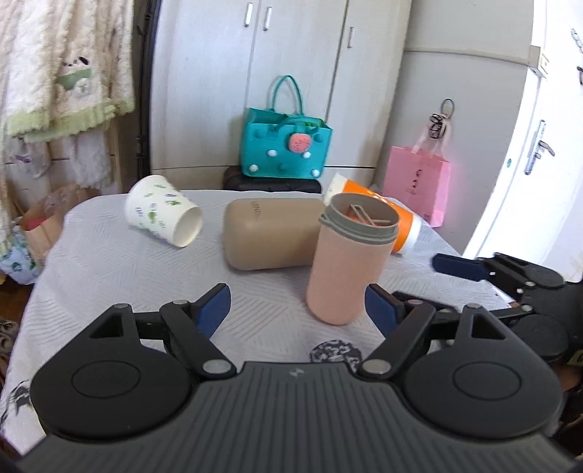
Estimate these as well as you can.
### Need depth of the white leaf-print paper cup at pixel (164, 217) from the camera. In millimetres, please.
274

### Looking at this photo, what's the depth of the point at (515, 136), in millimetres?
623

### In the actual world, the white leaf-print paper cup at pixel (164, 217) is how far from the pink bag at pixel (419, 186), in millimetres?
949

### i need the depth for the point at (485, 129)
In millimetres, please.
722

### How far into the scene is the point at (466, 41), counting from the camera, in millimetres?
705

### Which one is deeper in the image, the beige tumbler at pixel (270, 233) or the teal bag at pixel (288, 149)?
teal bag

### what is distance of the table at pixel (109, 262) to the camera
In millimetres, please.
252

